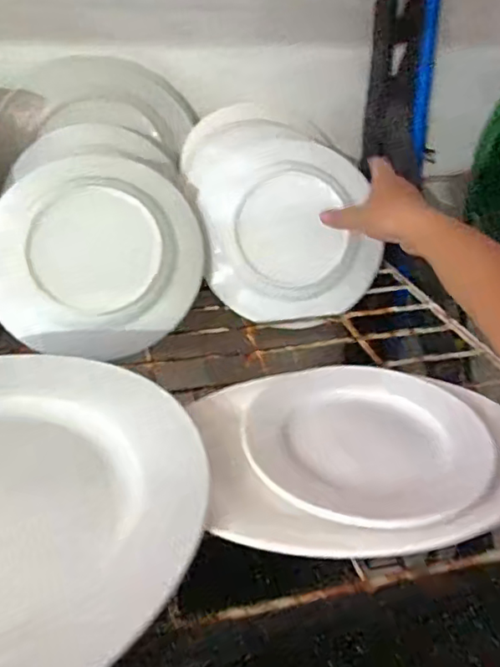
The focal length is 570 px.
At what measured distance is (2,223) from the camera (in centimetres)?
50.9

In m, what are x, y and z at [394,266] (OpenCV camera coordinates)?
(0.180, -0.087, 0.697)

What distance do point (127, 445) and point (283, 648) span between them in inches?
15.89

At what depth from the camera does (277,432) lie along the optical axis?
0.380 metres

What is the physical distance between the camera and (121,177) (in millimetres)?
532

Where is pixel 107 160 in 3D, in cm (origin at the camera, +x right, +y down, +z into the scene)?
(-13.9, -17.1, 53.7)

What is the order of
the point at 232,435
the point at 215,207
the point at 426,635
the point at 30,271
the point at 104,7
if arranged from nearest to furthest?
the point at 232,435 < the point at 30,271 < the point at 215,207 < the point at 426,635 < the point at 104,7

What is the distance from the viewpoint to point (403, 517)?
330 mm

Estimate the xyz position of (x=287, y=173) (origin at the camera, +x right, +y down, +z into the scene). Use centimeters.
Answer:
(3.9, -17.1, 57.8)

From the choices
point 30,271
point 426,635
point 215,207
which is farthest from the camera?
point 426,635

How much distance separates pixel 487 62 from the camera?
2.458 ft

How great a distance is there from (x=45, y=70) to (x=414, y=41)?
0.480m

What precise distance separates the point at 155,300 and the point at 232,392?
145 mm

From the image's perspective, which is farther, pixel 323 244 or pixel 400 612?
pixel 400 612

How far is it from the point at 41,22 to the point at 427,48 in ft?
1.748

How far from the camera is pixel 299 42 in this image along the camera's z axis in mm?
767

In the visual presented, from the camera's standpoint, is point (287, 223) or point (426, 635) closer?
point (287, 223)

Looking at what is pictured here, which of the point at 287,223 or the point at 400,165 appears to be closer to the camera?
the point at 287,223

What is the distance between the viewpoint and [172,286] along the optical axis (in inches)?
21.26

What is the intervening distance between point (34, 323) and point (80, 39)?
0.498 m

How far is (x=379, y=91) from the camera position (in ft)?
2.441

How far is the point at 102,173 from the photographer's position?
0.528m

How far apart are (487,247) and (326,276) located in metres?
0.219
